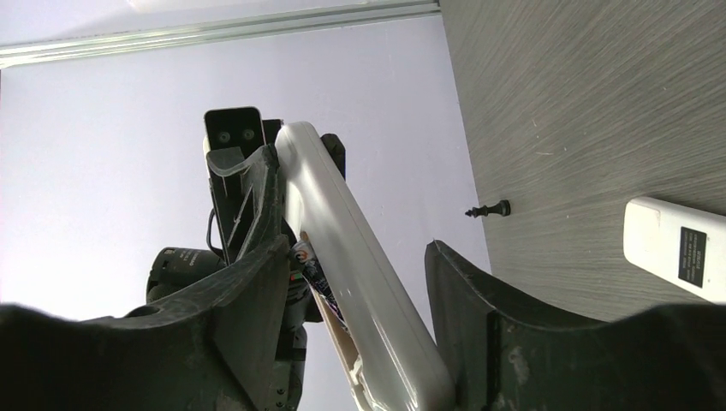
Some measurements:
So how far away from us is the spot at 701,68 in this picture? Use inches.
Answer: 9.1 inches
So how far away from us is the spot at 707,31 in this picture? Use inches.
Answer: 8.8 inches
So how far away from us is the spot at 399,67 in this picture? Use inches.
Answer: 31.3 inches
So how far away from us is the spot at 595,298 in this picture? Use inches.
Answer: 14.6 inches
